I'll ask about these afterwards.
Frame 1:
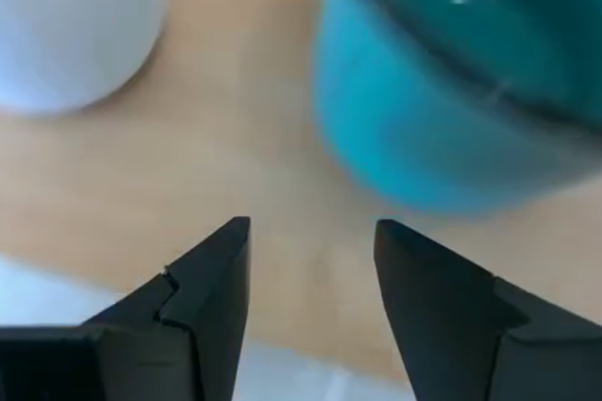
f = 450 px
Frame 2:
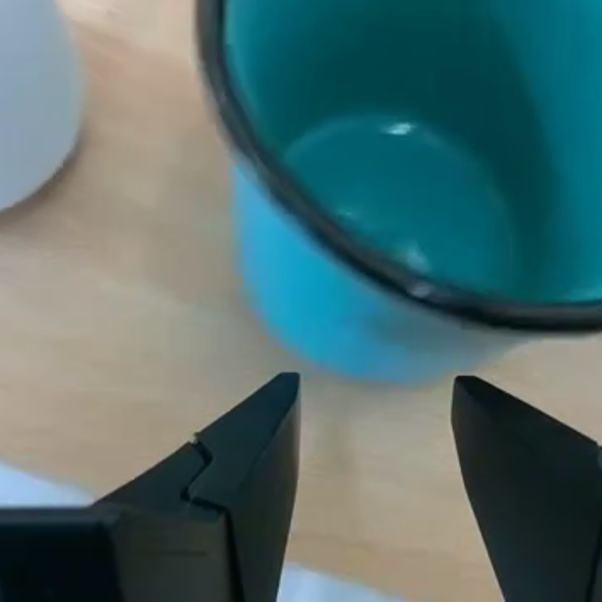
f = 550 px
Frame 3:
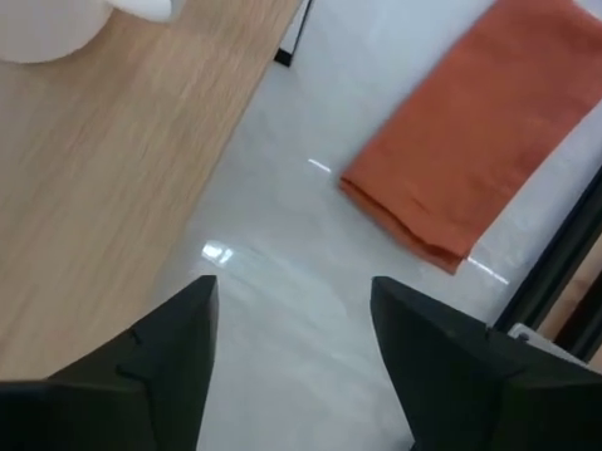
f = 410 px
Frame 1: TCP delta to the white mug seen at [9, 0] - left by 2.8 inches, up by 2.1 inches and forward by 0.5 inches
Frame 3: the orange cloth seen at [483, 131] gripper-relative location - right by 6.5 inches, up by 0.5 inches and forward by 9.5 inches
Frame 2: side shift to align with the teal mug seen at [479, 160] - right by 1.4 inches
